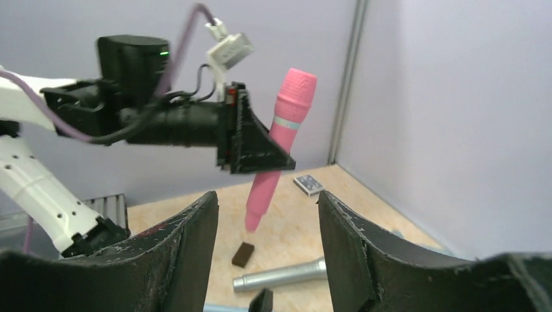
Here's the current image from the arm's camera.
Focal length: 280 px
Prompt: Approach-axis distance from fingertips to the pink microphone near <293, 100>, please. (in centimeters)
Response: 18.2 centimeters

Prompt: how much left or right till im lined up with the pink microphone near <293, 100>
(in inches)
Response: 1.0 inches to the right

